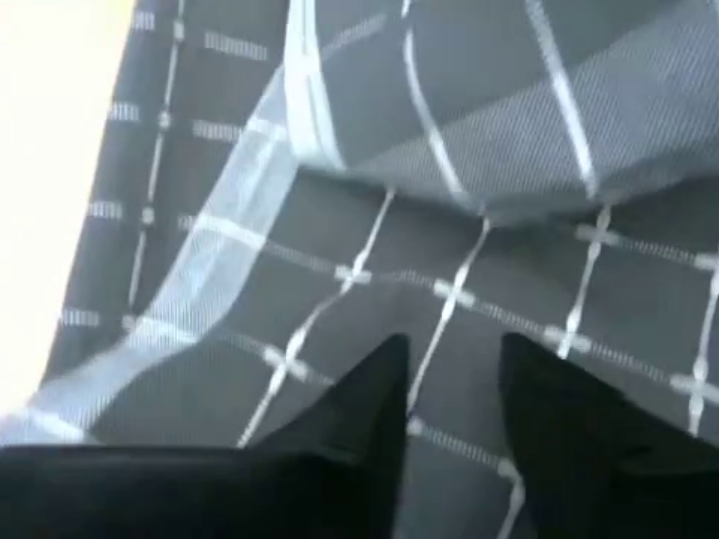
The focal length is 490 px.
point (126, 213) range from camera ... 14 centimeters
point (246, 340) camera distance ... 13 centimeters
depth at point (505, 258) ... 12 centimeters
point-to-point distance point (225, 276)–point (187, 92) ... 6 centimeters
